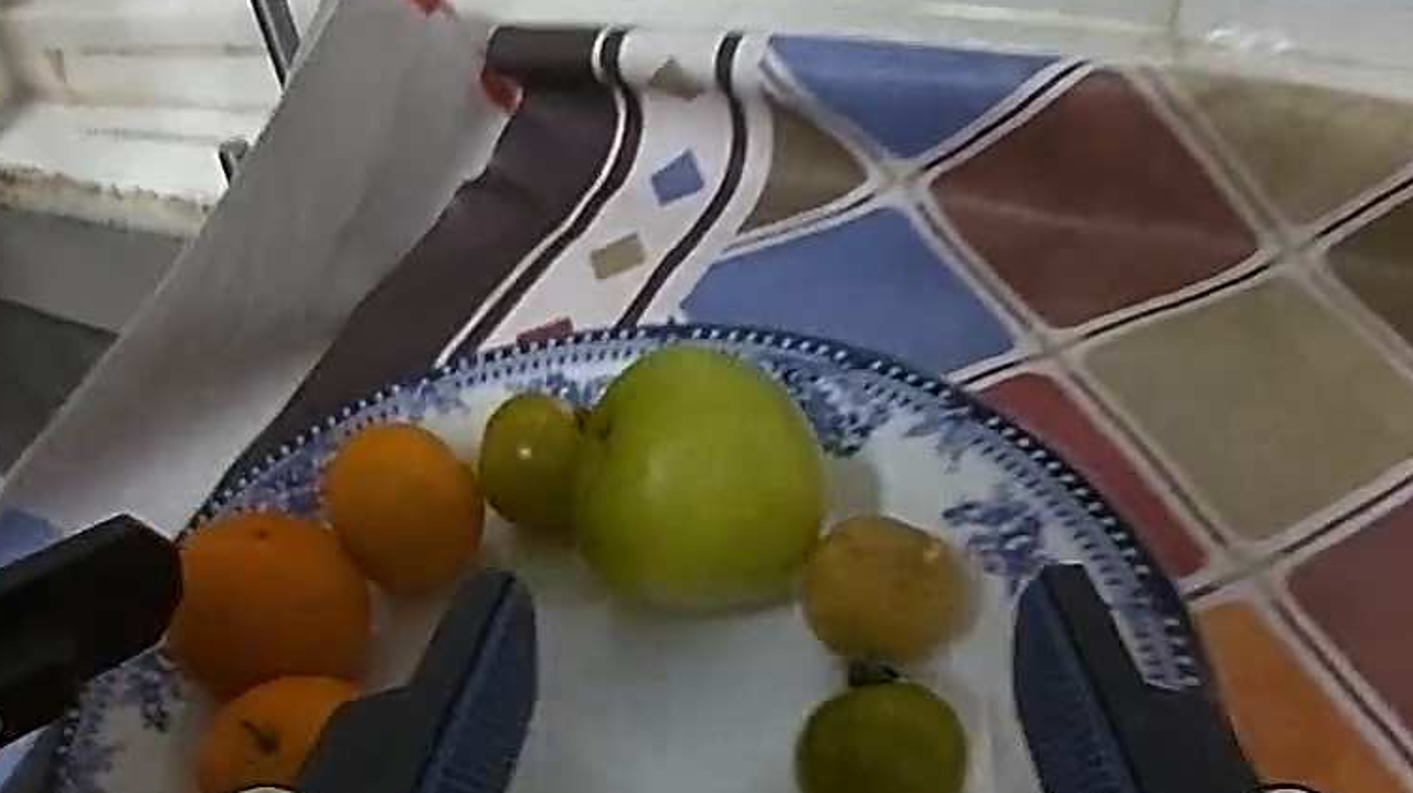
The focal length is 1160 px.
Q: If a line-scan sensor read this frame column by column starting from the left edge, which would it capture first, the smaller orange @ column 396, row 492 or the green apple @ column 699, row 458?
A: the smaller orange
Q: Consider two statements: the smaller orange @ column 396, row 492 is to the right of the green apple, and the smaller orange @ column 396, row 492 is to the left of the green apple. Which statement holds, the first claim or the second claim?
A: the second claim
